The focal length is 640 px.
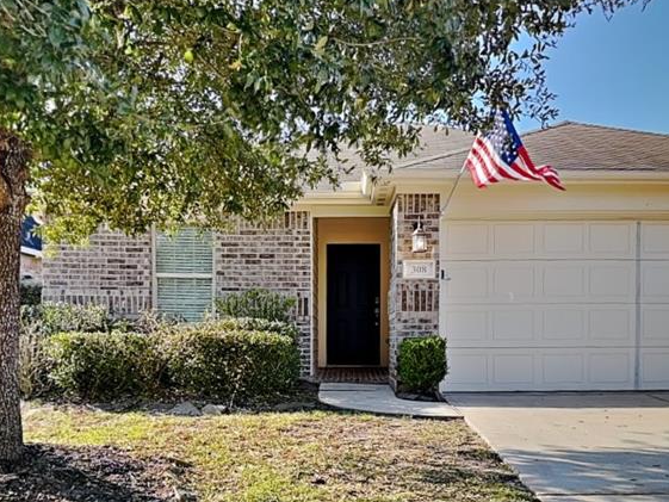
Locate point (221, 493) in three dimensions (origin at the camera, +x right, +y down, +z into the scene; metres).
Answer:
(-0.78, 1.68, 4.37)

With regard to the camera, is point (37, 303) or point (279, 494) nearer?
point (279, 494)

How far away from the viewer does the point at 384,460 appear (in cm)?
526

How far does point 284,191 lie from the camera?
20.5ft

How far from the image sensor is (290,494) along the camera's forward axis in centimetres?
433

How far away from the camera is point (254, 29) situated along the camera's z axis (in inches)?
133

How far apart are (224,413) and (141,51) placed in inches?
174

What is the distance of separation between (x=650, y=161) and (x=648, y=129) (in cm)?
247

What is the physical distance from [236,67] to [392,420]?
4.70m

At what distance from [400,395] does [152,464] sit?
13.8 feet

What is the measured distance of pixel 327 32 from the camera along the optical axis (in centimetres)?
344

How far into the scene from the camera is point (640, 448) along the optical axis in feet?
18.4

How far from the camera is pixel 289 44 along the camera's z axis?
328 cm

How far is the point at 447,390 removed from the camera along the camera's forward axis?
29.1 feet

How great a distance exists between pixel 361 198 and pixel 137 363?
4274 mm

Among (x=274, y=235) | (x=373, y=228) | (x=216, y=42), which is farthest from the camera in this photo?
(x=373, y=228)

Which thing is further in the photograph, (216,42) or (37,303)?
(37,303)

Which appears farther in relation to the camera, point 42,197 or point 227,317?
point 227,317

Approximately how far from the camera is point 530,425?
6680 millimetres

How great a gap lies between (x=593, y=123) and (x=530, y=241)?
359 cm

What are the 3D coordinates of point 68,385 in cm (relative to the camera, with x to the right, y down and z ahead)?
(-330, 169, 800)

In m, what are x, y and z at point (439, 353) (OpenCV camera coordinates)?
(1.40, 1.36, 8.33)

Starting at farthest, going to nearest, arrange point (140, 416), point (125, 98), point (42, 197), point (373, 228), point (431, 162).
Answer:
point (373, 228) → point (431, 162) → point (140, 416) → point (42, 197) → point (125, 98)
